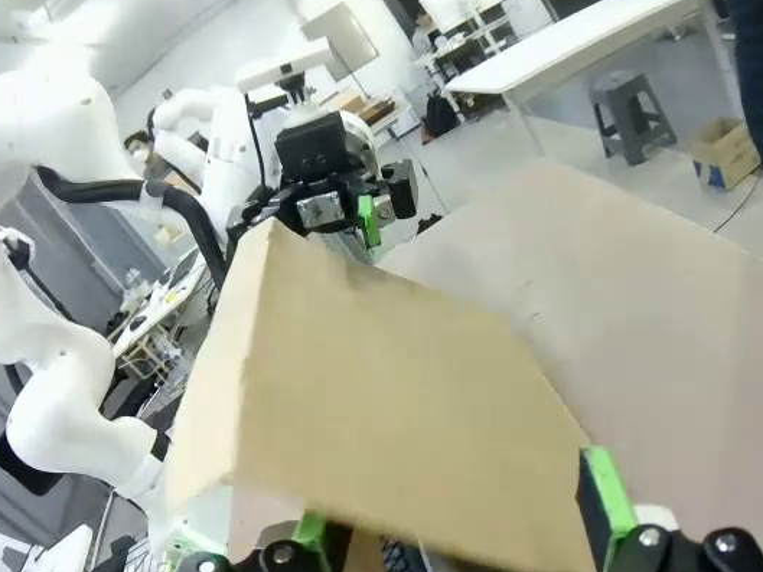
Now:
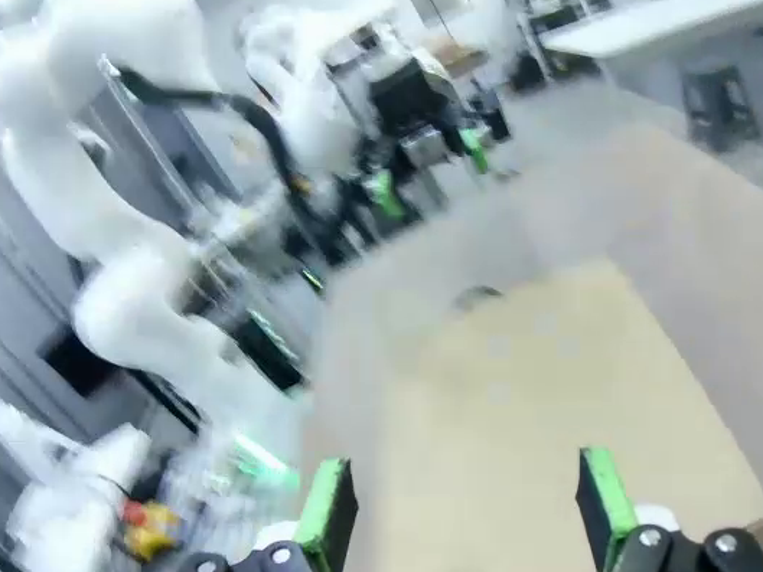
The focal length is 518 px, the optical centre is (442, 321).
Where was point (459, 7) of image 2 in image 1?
[365, 56]
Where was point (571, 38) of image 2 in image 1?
[474, 74]
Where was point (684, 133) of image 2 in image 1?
[599, 151]
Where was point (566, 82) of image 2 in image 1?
[477, 118]
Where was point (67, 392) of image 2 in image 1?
[23, 494]
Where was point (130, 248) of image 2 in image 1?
[48, 353]
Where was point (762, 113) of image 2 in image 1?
[674, 118]
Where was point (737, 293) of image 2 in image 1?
[649, 324]
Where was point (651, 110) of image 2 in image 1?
[564, 132]
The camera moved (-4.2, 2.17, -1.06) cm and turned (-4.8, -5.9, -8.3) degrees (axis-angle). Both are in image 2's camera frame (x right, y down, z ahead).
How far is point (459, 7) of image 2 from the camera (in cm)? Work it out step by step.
Match in image 1: (365, 56)
Lens distortion: too large to triangulate
Estimated depth ≈ 482.9 cm
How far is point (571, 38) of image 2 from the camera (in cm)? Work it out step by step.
Match in image 1: (474, 74)
Lens distortion: too large to triangulate
Estimated depth ≈ 153.5 cm
